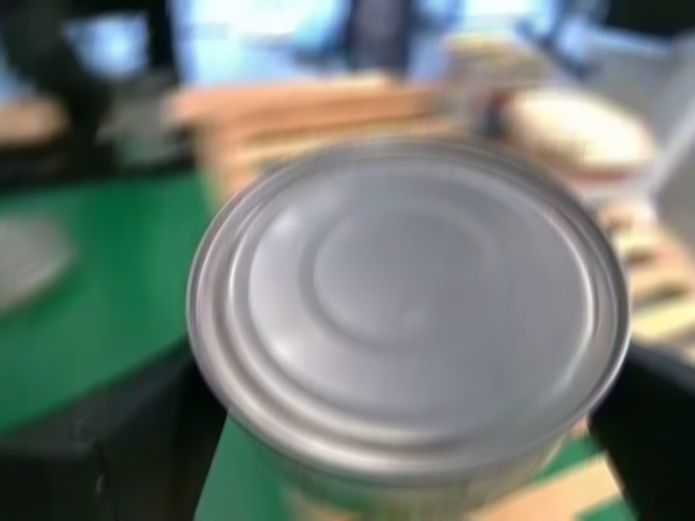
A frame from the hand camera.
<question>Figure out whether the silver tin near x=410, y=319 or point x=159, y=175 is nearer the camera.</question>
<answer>silver tin near x=410, y=319</answer>
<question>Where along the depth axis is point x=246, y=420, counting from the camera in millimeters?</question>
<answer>75</answer>
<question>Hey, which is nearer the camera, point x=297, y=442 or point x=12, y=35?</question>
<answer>point x=297, y=442</answer>
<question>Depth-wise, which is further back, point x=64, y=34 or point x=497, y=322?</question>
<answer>point x=64, y=34</answer>
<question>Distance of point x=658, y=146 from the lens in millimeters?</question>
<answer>1683</answer>
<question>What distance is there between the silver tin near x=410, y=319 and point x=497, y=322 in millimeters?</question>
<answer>15</answer>
